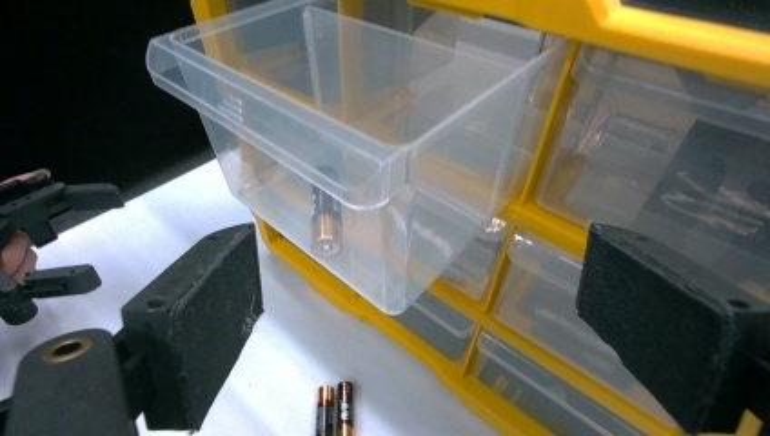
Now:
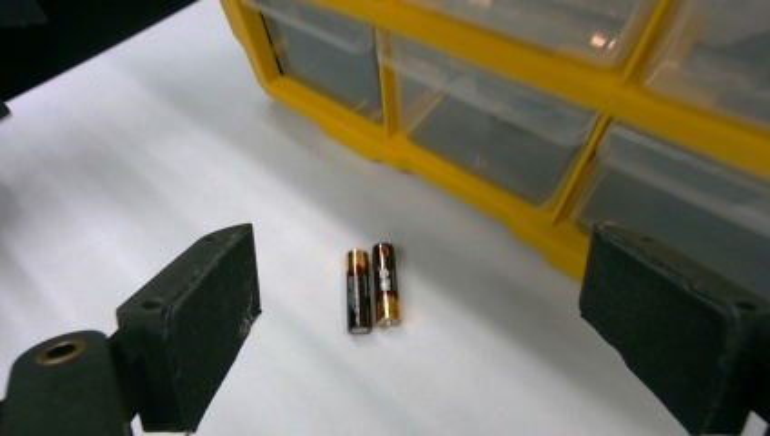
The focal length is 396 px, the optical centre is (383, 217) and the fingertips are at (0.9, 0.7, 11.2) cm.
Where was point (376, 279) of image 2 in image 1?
[338, 410]
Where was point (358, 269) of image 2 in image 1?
[326, 402]
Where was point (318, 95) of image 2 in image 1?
[306, 256]
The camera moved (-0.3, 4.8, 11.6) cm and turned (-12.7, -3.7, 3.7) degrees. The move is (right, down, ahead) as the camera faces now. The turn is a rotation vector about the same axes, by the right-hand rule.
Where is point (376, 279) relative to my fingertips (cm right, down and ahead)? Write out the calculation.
In image 1: (338, 410)
Lens distortion: small, but there's too little parallax to triangulate reliably
Depth by eye ≈ 22.9 cm
Right of the camera = (x − centre x) × depth ÷ focal length = (376 − 383) × 22.9 ÷ 396 = -0.4 cm
Down from the camera = (y − centre y) × depth ÷ focal length = (279 − 217) × 22.9 ÷ 396 = 3.6 cm
Offset = (right, down, depth) − fingertips = (-0.4, 3.6, 22.9) − (0.9, 0.7, 11.2) = (-1.3, 2.9, 11.7) cm
Would closing now pinch that exact spot? no
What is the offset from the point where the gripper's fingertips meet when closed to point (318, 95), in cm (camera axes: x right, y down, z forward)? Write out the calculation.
In image 1: (306, 256)
Lens distortion: small
Without the rotation = (306, 256) rotated by (12.7, 3.7, -3.7) degrees = (332, 172)
Disparity in y = 172 − 95 = 77 px
Pixels from centre = 172 − 217 = -45 px
Depth = (focal length × move down − pixels from centre × move ahead) ÷ disparity = (396 × 4.8 − (-45) × 11.6) ÷ 77 = (1900.8 − (-522)) ÷ 77 = 2422.8 ÷ 77 = 31.5 cm
Right of the camera = (x − centre x) × depth ÷ focal length = (318 − 383) × 31.5 ÷ 396 = -5.2 cm
Down from the camera = (y − centre y) × depth ÷ focal length = (95 − 217) × 31.5 ÷ 396 = -9.7 cm
Offset = (right, down, depth) − fingertips = (-5.2, -9.7, 31.5) − (0.9, 0.7, 11.2) = (-6.1, -10.4, 20.3) cm
Would closing now pinch that exact spot? no
